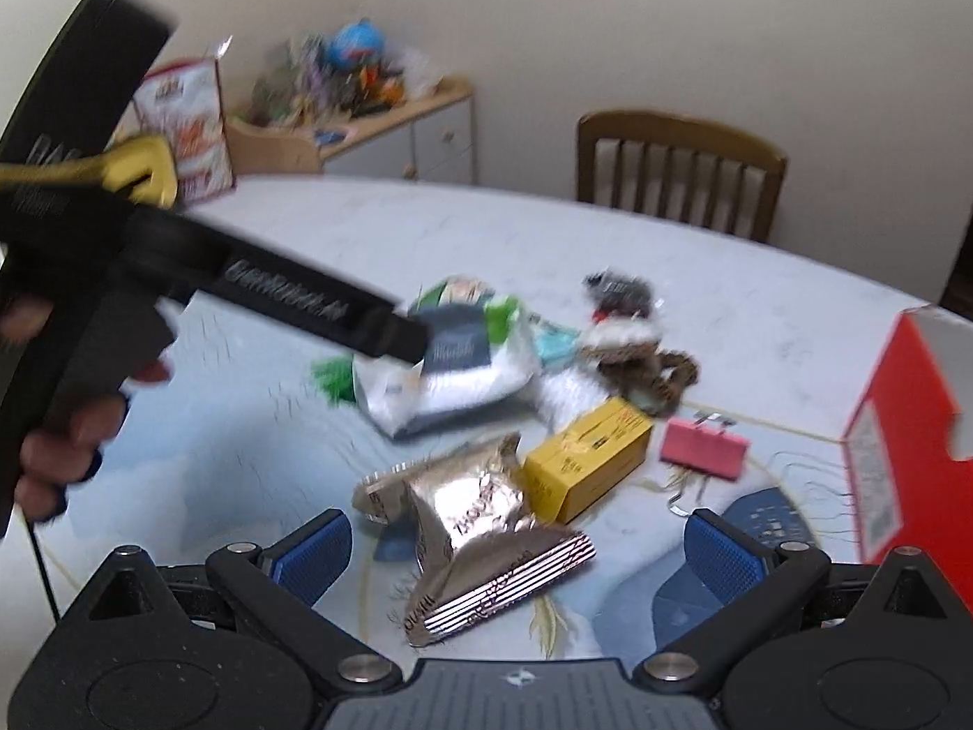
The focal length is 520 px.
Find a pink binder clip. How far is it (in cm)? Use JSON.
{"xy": [706, 448], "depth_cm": 28.6}
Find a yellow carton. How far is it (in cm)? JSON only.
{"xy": [587, 458], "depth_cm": 26.3}
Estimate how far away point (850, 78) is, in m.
0.813
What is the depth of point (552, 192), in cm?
125.4
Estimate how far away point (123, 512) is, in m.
0.258
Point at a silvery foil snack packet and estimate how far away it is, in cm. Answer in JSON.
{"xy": [476, 525], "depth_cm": 22.6}
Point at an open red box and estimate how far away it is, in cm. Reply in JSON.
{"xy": [943, 427], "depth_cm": 18.5}
